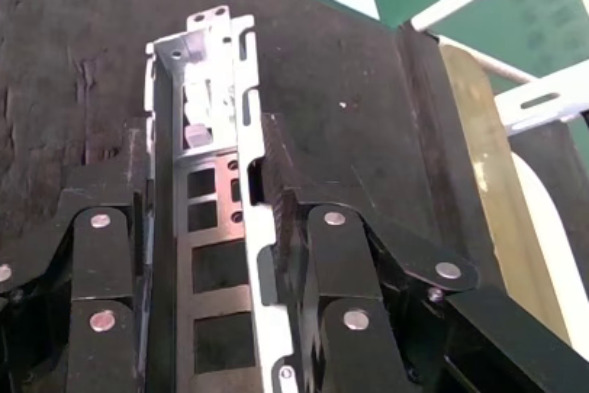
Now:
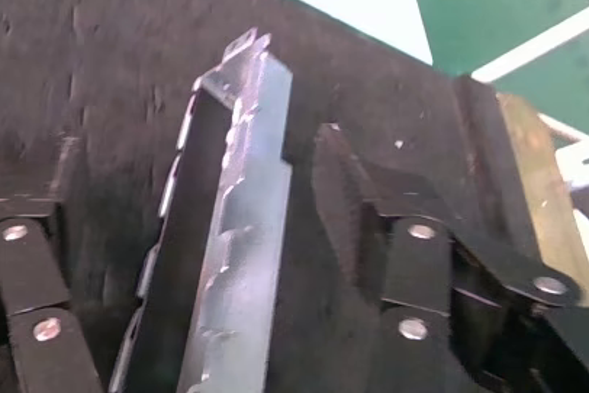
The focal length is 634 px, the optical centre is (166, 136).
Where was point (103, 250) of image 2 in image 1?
hidden
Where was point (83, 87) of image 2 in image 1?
[5, 69]
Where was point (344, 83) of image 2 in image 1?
[286, 44]
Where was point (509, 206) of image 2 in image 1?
[452, 161]
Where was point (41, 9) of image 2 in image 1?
out of view
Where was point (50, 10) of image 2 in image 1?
out of view
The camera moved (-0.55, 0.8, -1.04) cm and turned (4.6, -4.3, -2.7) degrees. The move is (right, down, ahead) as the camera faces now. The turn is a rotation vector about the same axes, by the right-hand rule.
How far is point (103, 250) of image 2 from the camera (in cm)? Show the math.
Match in image 1: hidden, so can't triangulate
Estimated depth ≈ 15.8 cm
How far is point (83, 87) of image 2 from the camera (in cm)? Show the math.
Match in image 1: (5, 69)
Lens distortion: small
Without the rotation = (5, 69) rotated by (-4.6, 4.3, 2.7) degrees = (58, 115)
Parallax in y = 115 - 87 = 28 px
Pixels from centre = 115 - 136 = -21 px
Depth = (focal length × move down - pixels from centre × move ahead) / parallax = (634 × 0.8 - (-21) × (-1.04)) / 28 = (507.2 - 21.84) / 28 = 485.36 / 28 = 17.3 cm
